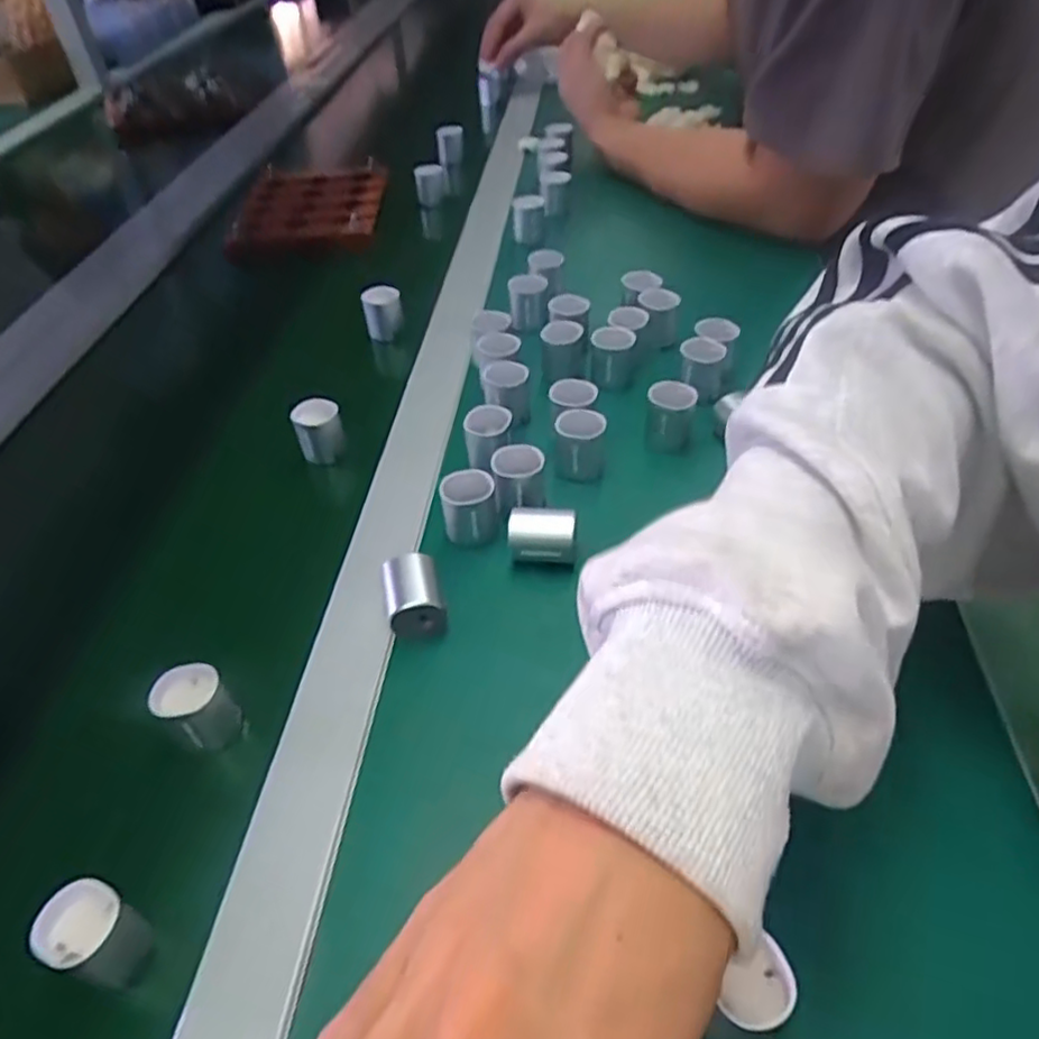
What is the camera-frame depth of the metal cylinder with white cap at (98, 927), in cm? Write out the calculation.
Edge pixels: (41, 907), (148, 960)
Actual span parallel to the image plane ≈ 4.7 cm
Span in the image = √((148 − 41)² + (960 − 907)²) = 119 px
Focal length ≈ 740 px
Depth = focal length × actual span / span in the image = 740 × 4.7 / 119 = 29.2 cm
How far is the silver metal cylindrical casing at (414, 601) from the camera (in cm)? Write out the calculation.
Edge pixels: (414, 552), (414, 640)
Actual span parallel to the image plane ≈ 4.7 cm
Span in the image = 640 − 552 = 88 px
Depth = focal length × actual span / span in the image = 740 × 4.7 / 88 = 39.5 cm
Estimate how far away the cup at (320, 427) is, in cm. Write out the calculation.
Edge pixels: (316, 397), (317, 465)
Actual span parallel to the image plane ≈ 4.8 cm
Span in the image = √((317 − 316)² + (465 − 397)²) = 68 px
Depth = focal length × actual span / span in the image = 740 × 4.8 / 68 = 52.2 cm
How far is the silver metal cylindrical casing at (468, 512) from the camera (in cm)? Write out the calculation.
Edge pixels: (467, 468), (467, 547)
Actual span parallel to the image plane ≈ 4.6 cm
Span in the image = 547 − 468 = 79 px
Depth = focal length × actual span / span in the image = 740 × 4.6 / 79 = 43.1 cm
